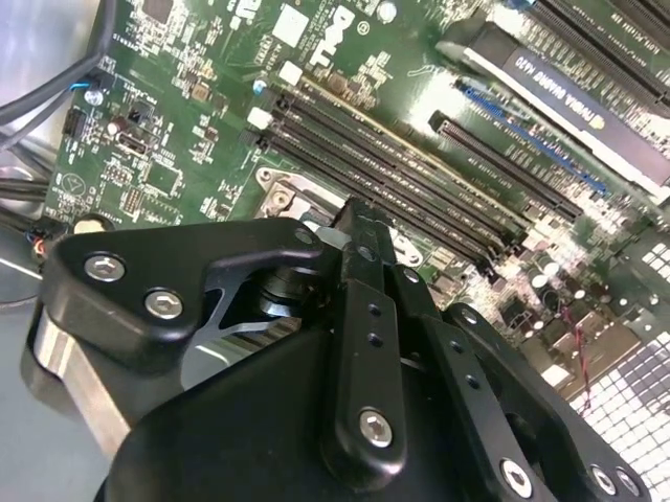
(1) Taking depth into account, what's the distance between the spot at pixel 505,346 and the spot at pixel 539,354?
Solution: 16.4 cm
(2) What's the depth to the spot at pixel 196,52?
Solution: 18.5 cm
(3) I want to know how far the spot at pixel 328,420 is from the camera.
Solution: 6.3 cm
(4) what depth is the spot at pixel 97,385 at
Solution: 6.4 cm
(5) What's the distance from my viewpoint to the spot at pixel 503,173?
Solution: 20.0 cm
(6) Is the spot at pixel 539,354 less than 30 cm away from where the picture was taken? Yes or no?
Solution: Yes
